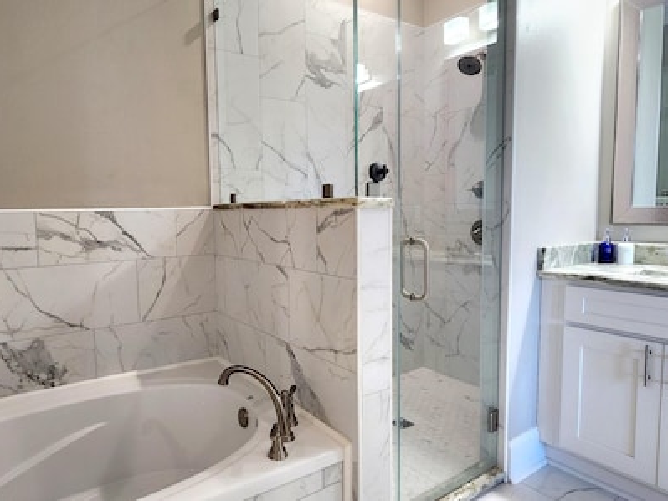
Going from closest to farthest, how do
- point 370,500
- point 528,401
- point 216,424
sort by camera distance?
point 370,500 < point 216,424 < point 528,401

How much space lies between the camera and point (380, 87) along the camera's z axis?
6.99ft

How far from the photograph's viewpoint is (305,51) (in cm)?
220

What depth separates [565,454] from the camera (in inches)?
83.3

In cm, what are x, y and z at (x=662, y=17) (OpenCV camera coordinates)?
(149, -108, 223)

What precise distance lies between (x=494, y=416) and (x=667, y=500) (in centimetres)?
63

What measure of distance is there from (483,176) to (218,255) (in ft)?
4.01

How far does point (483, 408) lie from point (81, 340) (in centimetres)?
175

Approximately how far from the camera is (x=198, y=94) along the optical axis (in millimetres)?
1892

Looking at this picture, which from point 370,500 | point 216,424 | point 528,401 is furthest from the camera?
point 528,401

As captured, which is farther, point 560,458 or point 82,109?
point 560,458

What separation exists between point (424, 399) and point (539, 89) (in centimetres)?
151

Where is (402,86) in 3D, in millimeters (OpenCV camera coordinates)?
(339, -849, 2336)

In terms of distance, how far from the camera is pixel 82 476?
1.53 metres

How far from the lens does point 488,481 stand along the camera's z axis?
77.2 inches

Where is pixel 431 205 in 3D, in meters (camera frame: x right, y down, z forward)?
(0.47, -0.23, 2.30)

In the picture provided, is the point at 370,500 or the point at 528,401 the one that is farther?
the point at 528,401

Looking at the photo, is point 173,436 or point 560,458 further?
point 560,458

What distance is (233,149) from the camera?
79.3 inches

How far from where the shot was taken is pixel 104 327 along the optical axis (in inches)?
66.9

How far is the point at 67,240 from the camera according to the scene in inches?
62.5

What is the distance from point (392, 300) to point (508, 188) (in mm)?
904

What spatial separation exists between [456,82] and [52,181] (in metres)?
1.87
